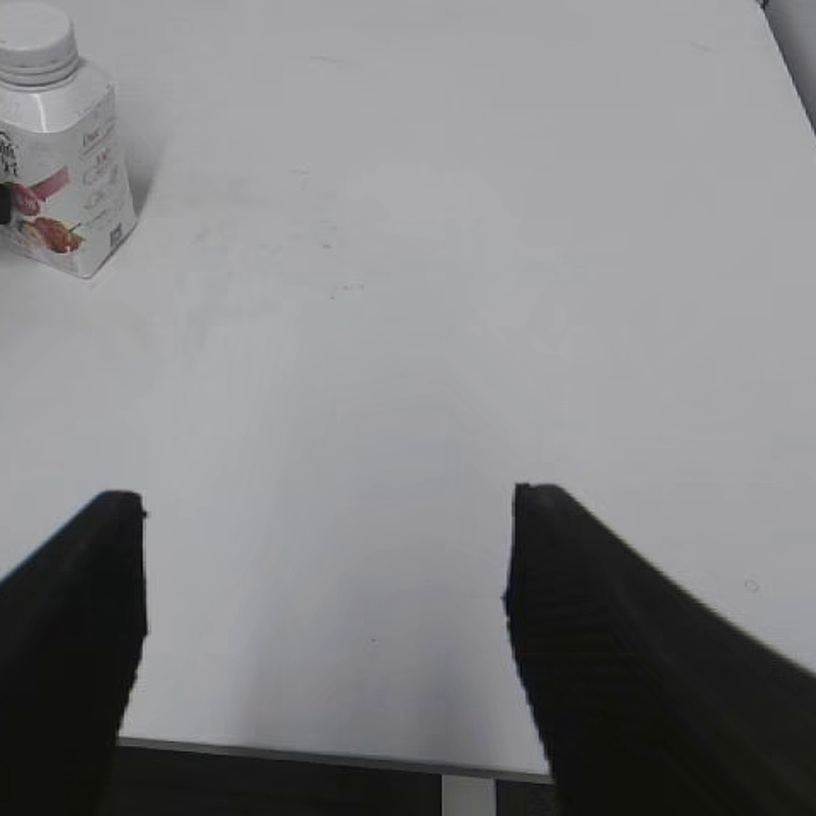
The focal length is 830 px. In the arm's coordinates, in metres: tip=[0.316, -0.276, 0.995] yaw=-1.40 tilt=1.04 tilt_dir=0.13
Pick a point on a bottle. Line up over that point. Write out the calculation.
Bottle: pixel (62, 162)
Where the gripper would land: (280, 808)
Offset right in the image ≈ -0.110 m
Offset up in the image ≈ 0.262 m
Image right, in the arm's axes = (cos(yaw), sin(yaw)) = (cos(-1.40), sin(-1.40)) = (0.170, -0.985)
Image up, in the arm's axes = (-sin(yaw), cos(yaw)) = (0.985, 0.170)
Move = offset right · image right + offset up · image up = -0.110 · (0.170, -0.985) + 0.262 · (0.985, 0.170) = (0.239, 0.153) m
New position = tip + move = (0.316, -0.276) + (0.239, 0.153) = (0.555, -0.123) m
Length of the move = √(0.239² + 0.153²) = 0.284 m
Lined up before moving (within 0.02 m)? 0.284 ≥ 0.02, so no
